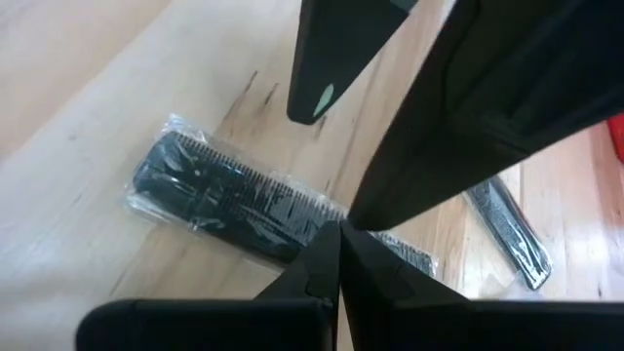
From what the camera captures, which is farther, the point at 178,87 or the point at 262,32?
the point at 262,32

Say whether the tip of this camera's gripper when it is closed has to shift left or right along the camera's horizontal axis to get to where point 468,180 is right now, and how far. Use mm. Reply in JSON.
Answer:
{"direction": "right", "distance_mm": 24}

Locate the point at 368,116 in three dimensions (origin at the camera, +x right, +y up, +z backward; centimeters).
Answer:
(2.7, 3.1, -15.9)

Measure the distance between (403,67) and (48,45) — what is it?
0.165m

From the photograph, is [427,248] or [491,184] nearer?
[427,248]

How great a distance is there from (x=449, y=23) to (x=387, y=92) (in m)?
0.126

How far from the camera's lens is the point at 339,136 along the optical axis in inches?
5.76

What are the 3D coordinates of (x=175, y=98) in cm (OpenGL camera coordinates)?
(-5.1, 2.9, -11.6)

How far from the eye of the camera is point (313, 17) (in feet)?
0.333

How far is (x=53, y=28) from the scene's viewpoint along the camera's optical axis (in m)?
0.105

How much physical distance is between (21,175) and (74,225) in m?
0.020

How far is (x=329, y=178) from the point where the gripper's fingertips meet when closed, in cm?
3.3

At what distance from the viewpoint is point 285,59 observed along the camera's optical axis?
14.7 centimetres

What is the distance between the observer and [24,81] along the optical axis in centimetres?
9.6

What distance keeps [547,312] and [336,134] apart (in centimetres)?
11.8

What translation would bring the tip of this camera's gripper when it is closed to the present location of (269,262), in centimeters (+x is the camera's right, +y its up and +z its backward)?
(-2.6, -1.1, -0.3)

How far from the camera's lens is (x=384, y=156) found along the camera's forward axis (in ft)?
0.219

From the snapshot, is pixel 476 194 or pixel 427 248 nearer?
pixel 427 248

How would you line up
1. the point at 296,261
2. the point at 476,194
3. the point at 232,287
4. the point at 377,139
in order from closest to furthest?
the point at 296,261
the point at 232,287
the point at 377,139
the point at 476,194

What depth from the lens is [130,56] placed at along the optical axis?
11.4 centimetres

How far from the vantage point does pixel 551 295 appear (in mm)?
179

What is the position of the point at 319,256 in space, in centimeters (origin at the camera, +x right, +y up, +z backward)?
(0.1, -1.9, -7.5)

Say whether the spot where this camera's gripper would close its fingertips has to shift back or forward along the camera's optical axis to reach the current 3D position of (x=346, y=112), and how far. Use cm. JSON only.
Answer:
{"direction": "forward", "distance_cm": 4.4}

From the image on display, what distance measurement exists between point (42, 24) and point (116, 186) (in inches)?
2.39

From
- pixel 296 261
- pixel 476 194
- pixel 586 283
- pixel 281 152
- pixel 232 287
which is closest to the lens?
pixel 296 261

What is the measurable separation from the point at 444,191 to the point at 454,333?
39 mm

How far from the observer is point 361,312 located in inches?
3.02
